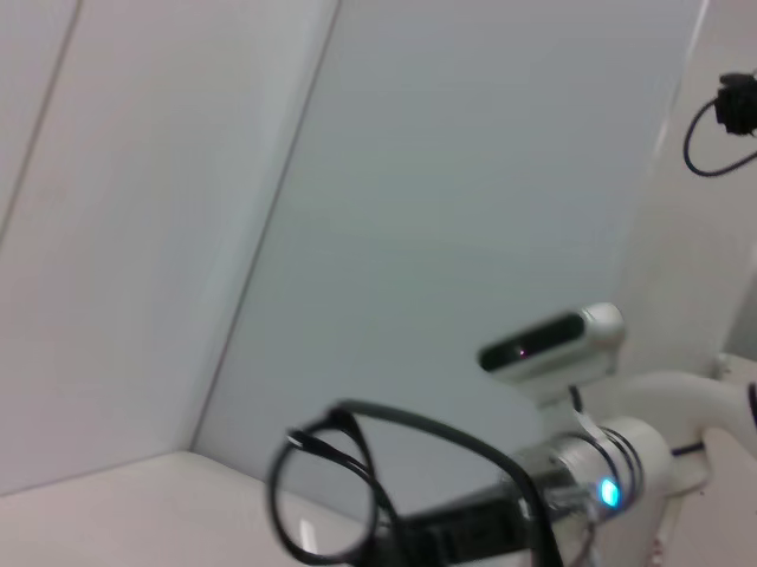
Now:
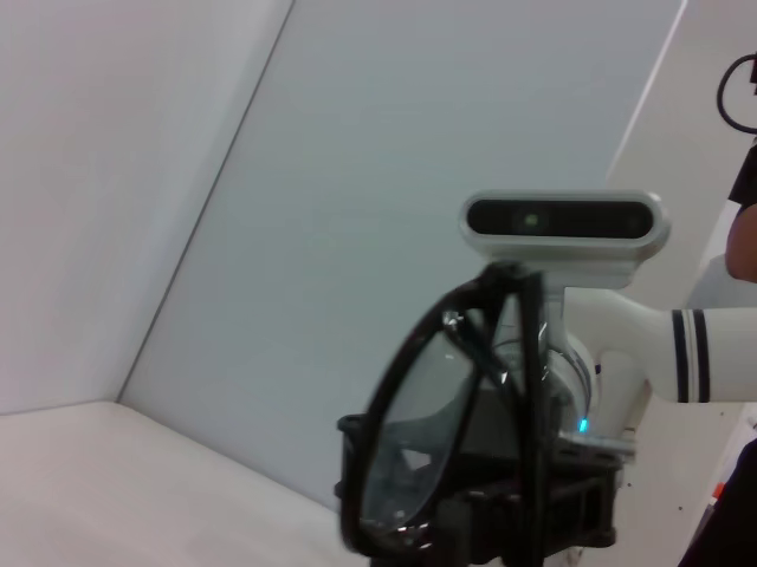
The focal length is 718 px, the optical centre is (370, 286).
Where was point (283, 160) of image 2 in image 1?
[326, 206]
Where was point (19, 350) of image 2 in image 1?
[99, 410]
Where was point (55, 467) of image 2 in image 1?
[141, 519]
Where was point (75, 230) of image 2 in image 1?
[141, 295]
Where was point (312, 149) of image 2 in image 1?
[353, 193]
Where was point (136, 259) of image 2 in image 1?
[198, 314]
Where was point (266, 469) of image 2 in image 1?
[336, 505]
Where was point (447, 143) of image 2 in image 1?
[482, 175]
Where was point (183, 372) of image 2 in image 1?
[250, 417]
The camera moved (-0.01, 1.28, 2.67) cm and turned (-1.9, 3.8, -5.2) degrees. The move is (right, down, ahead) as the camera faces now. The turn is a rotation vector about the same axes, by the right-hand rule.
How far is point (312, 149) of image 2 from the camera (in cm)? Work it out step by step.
Same point in image 1: (353, 193)
Lens distortion: small
Corrected for the turn = (353, 193) rotated by (1.9, -3.8, 5.2) degrees = (315, 165)
Parallax in y = 165 − 149 = 16 px
Pixels from centre = 165 − 286 = -121 px
Depth = (focal length × move down − pixels from centre × move ahead) ÷ parallax = (718 × 1.28 − (-121) × 2.67) ÷ 16 = (919.04 − (-323.07)) ÷ 16 = 1242.11 ÷ 16 = 77.6 cm
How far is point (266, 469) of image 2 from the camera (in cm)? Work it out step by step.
Same point in image 1: (336, 505)
Lens distortion: small
Corrected for the turn = (336, 505) rotated by (1.9, -3.8, 5.2) degrees = (270, 474)
Parallax in y = 474 − 469 = 5 px, too small to triangulate
Depth by eye ≈ 76.9 cm
